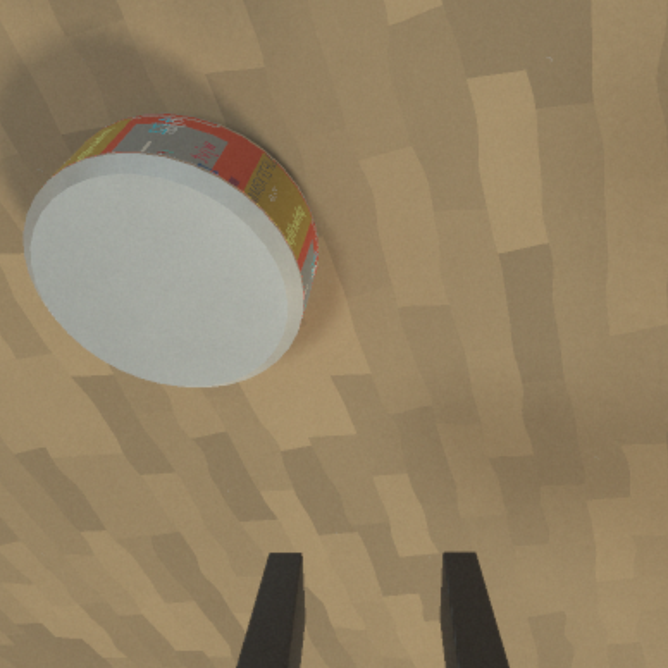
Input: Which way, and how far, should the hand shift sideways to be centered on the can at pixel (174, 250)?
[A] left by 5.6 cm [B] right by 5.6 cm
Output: A
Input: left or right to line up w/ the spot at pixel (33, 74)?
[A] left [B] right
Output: A
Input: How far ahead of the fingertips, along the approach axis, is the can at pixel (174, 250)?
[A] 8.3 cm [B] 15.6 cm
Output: A
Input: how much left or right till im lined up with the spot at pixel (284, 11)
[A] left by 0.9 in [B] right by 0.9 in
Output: A
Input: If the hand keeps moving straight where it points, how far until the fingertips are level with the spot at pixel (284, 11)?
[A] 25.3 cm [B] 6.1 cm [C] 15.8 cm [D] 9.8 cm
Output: D
